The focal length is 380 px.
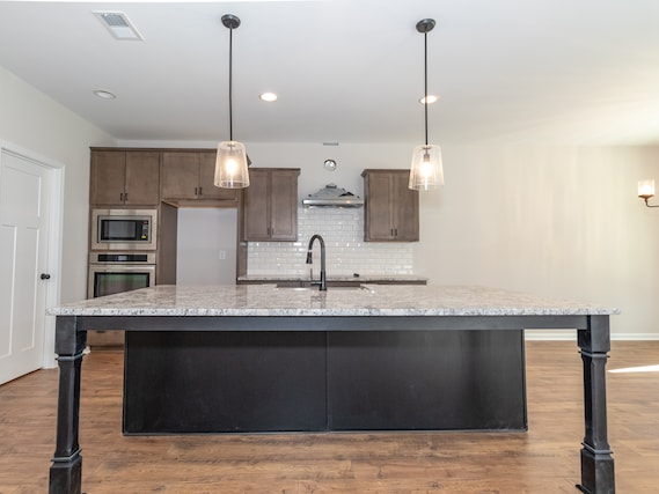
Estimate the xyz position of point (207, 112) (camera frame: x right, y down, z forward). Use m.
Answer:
(-1.26, -1.39, 3.83)

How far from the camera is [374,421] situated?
2281 millimetres

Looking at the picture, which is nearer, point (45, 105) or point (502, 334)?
point (502, 334)

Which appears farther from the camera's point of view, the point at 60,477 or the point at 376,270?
the point at 376,270

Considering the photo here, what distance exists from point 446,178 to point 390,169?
858mm

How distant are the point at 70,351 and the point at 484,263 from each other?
4.74 meters

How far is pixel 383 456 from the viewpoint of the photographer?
6.72 ft

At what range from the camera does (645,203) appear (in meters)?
5.09

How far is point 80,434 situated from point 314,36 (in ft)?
9.63

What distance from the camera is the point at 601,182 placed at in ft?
16.9

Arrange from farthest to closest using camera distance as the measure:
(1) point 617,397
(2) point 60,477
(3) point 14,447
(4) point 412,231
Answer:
(4) point 412,231, (1) point 617,397, (3) point 14,447, (2) point 60,477

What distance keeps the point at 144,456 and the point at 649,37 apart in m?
4.09

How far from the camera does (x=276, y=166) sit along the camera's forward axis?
4.90 metres

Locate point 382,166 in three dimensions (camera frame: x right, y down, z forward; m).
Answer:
(0.70, -1.08, 5.03)

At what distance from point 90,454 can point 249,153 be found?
3.74 meters

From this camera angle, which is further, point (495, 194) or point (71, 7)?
point (495, 194)

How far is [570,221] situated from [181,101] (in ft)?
16.4

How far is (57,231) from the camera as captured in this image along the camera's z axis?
3594mm

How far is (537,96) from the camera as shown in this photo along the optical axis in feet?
11.7

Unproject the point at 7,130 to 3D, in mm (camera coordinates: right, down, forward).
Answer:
(-2641, -959, 2968)

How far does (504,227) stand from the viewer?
5096 millimetres

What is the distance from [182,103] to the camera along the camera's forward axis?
360cm

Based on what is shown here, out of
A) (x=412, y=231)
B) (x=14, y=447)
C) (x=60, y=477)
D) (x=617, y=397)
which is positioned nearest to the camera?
(x=60, y=477)
